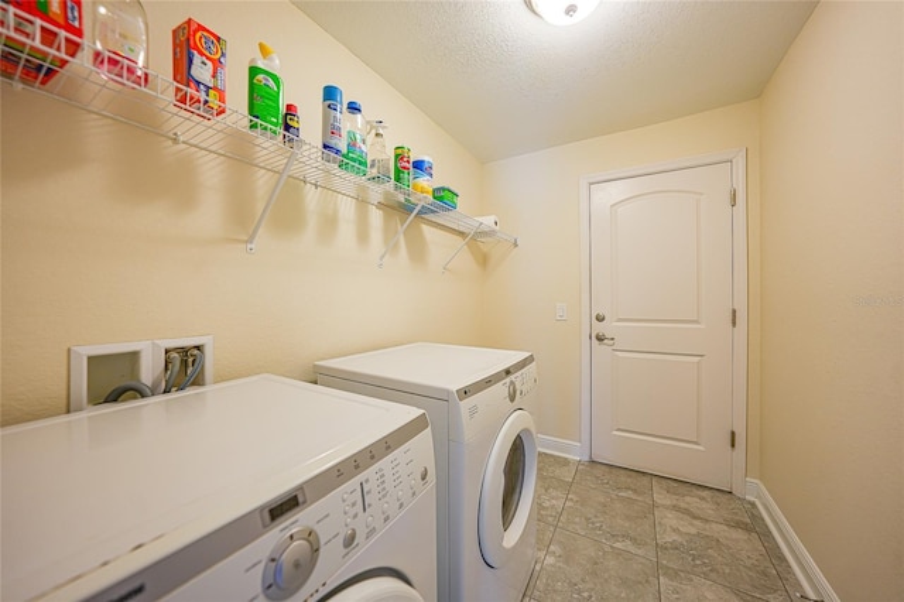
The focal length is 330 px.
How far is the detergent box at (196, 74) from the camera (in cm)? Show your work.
Edges: (198, 21), (198, 115)
Actual size: about 23.6 cm
Size in pixels = 115 - 21 = 94 px
Depth = focal length * actual size / size in pixels = 330 * 23.6 / 94 = 82.9 cm
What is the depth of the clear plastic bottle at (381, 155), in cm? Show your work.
Edges: (379, 119), (379, 182)
Actual size: about 26.8 cm
Size in pixels = 182 - 119 = 63 px
Depth = focal length * actual size / size in pixels = 330 * 26.8 / 63 = 140.4 cm
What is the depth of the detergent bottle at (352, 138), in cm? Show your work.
Edges: (358, 102), (353, 173)
Actual size: about 25.4 cm
Size in pixels = sqrt((358 - 353)^2 + (173 - 102)^2) = 71 px
Depth = focal length * actual size / size in pixels = 330 * 25.4 / 71 = 118.1 cm
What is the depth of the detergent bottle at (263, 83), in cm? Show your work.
Edges: (266, 43), (265, 134)
Actual size: about 25.1 cm
Size in pixels = sqrt((266 - 265)^2 + (134 - 43)^2) = 91 px
Depth = focal length * actual size / size in pixels = 330 * 25.1 / 91 = 91.0 cm
